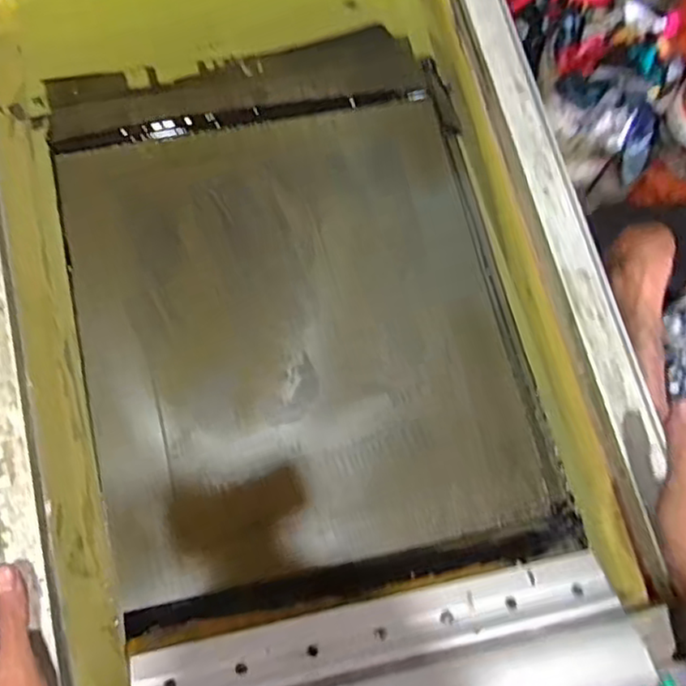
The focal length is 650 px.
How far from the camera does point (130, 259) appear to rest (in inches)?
20.96

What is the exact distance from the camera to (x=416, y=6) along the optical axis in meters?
0.65

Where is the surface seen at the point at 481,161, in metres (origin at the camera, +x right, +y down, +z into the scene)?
(0.124, -0.165, 0.613)

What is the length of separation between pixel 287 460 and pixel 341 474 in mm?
45

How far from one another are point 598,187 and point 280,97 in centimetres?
134.4

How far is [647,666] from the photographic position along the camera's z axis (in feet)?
1.52

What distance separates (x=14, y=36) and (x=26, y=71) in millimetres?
35

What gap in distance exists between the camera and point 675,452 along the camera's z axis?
0.48 metres

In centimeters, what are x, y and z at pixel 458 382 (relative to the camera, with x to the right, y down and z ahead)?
(9.4, 3.3, 54.9)

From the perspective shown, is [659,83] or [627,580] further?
[659,83]

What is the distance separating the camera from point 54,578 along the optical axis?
0.46 m

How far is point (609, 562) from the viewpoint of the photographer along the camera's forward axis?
0.54 m

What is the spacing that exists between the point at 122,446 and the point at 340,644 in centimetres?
21.9

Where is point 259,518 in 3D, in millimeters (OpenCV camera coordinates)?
(-67, 138, 502)

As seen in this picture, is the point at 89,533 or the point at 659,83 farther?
the point at 659,83

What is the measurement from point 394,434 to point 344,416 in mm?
43

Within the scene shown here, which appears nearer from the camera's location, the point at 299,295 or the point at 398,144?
the point at 299,295

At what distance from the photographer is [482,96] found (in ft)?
2.08

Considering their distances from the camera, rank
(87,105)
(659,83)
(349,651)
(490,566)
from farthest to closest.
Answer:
(659,83), (87,105), (490,566), (349,651)

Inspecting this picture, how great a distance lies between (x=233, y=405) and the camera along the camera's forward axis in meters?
0.52

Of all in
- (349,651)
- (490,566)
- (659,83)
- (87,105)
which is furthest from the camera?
(659,83)

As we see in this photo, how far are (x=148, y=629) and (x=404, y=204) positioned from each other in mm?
408

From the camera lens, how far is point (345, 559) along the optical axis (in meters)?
0.50
